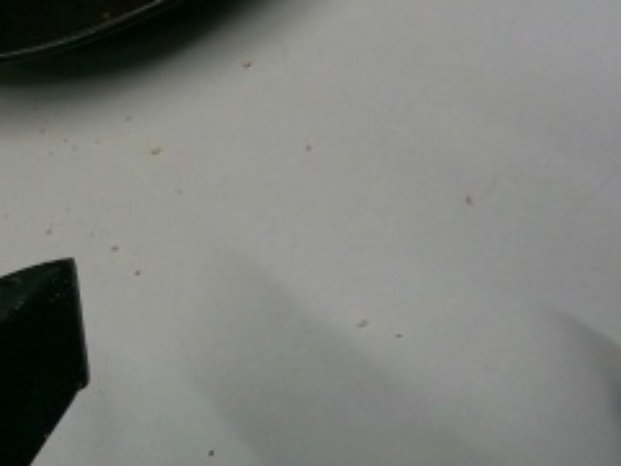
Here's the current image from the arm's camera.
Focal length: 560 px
Comparing the surface at (454, 60) with the surface at (271, 392), the nearer to the camera is the surface at (271, 392).
The estimated depth of the surface at (168, 390) from the camera is 11.9 cm.
Between the surface at (191, 214) and the surface at (583, 431), the one closer to the camera is the surface at (583, 431).
